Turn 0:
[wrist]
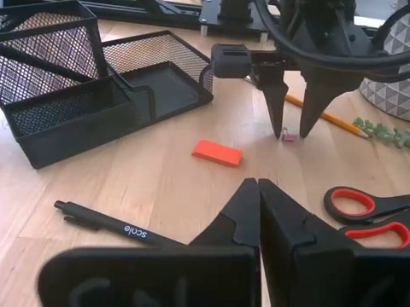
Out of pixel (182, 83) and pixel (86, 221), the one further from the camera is pixel (182, 83).
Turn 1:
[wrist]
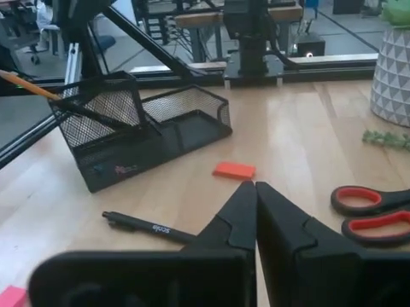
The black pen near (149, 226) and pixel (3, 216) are 180 millimetres apart.
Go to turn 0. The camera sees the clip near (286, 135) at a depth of 313 millimetres.
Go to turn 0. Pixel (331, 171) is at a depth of 281 millimetres.
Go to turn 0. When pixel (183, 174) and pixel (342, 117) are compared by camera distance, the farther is pixel (342, 117).
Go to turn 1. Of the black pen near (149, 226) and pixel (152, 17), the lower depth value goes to the black pen near (149, 226).
